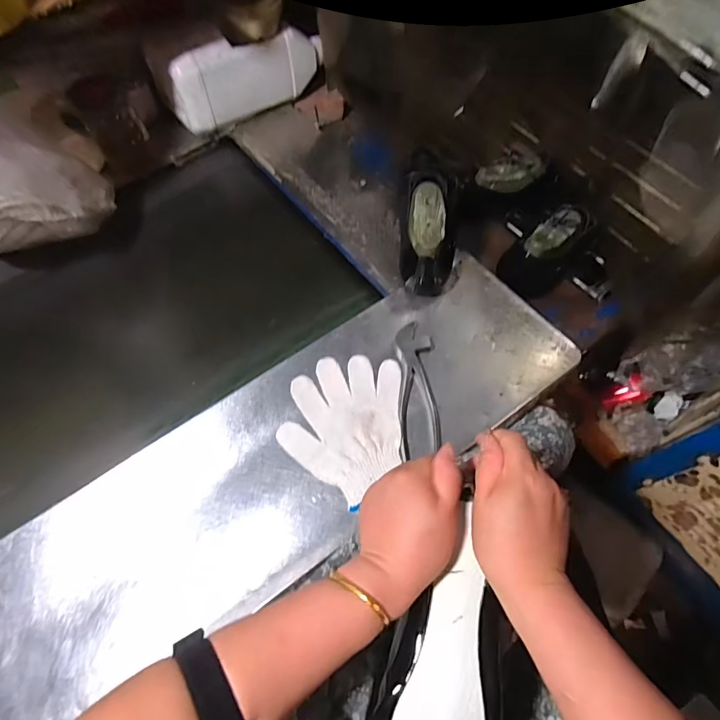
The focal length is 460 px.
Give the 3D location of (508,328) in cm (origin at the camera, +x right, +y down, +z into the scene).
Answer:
(19.2, -4.1, 59.2)

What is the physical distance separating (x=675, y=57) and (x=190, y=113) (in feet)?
2.32

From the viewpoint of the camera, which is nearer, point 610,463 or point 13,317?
point 13,317

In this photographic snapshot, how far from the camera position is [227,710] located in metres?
0.27

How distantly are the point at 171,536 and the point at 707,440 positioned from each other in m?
0.82

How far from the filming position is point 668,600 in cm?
108.8

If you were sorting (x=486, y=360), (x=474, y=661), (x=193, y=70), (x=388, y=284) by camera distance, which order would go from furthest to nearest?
(x=193, y=70), (x=388, y=284), (x=486, y=360), (x=474, y=661)

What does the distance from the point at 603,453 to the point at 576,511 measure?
14.6cm

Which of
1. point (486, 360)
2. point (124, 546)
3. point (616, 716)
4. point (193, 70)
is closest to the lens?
point (616, 716)

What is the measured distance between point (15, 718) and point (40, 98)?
901 mm

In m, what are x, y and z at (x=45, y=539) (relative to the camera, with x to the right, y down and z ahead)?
(-0.341, 0.195, 0.494)

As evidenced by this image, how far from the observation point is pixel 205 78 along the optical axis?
0.76 meters

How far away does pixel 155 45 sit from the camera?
81.5 cm

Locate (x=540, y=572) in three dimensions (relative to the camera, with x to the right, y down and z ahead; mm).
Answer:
(126, 148, 318)

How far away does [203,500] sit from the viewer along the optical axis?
0.51 metres

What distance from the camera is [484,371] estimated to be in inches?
22.38

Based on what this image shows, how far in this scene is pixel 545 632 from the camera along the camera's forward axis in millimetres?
303

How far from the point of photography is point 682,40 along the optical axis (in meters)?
0.40

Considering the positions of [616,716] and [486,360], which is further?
[486,360]

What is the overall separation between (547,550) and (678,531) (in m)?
0.80

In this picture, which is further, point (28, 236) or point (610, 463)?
point (610, 463)

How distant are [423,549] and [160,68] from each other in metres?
0.94

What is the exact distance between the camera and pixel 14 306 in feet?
2.65
